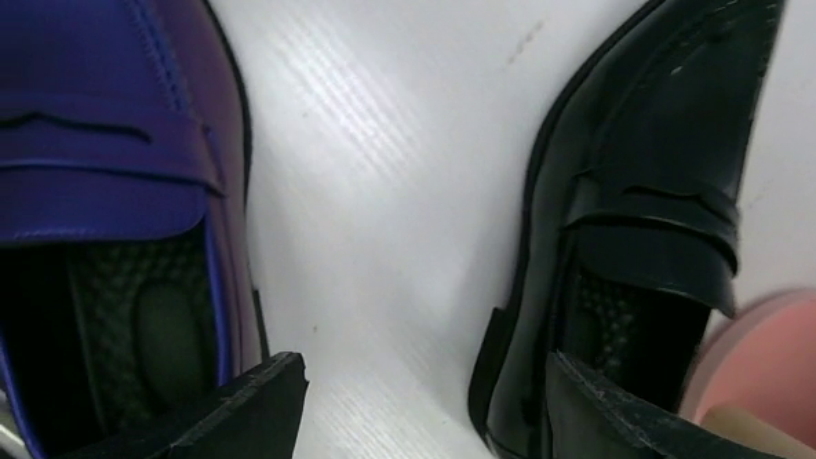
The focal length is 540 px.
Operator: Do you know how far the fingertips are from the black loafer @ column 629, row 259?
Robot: 12 cm
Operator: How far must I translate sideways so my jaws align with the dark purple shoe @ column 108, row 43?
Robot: left 12 cm
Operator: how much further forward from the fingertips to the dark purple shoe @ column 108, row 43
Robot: 12 cm
